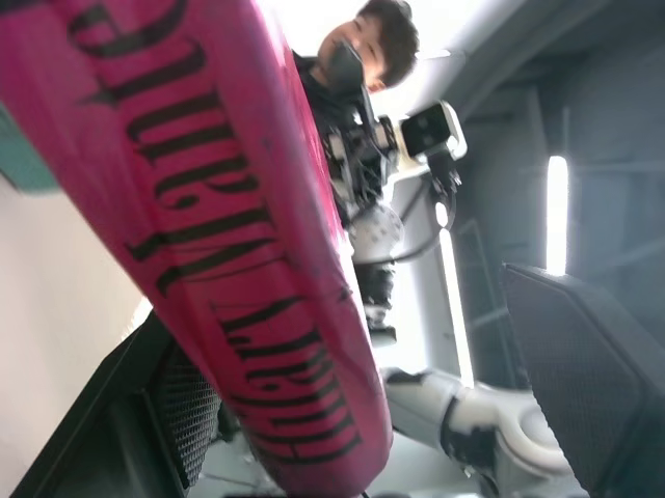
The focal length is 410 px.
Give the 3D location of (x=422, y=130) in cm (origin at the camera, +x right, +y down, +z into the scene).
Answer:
(7.8, -10.4, 35.1)

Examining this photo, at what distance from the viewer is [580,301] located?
0.229ft

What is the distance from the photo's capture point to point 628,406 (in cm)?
5.9

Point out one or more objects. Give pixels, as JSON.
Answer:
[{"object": "person", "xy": [374, 40]}]

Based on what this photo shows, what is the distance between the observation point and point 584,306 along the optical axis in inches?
2.70

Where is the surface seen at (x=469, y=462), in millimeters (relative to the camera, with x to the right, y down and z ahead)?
(107, 166, 316)

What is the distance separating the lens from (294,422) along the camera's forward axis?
0.192ft

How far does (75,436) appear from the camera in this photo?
0.180ft

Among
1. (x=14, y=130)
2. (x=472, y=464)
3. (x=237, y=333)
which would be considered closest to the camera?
(x=237, y=333)

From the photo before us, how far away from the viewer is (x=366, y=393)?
0.201ft

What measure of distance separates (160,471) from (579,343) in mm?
72

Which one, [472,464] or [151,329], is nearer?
[151,329]

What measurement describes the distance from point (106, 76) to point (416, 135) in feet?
1.107

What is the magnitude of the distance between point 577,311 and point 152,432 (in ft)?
0.237

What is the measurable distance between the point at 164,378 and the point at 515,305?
2.87 inches

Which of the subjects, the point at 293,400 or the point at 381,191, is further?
the point at 381,191

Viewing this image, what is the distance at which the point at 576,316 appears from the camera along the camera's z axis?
0.228 ft

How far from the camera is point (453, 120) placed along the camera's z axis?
34.2 cm
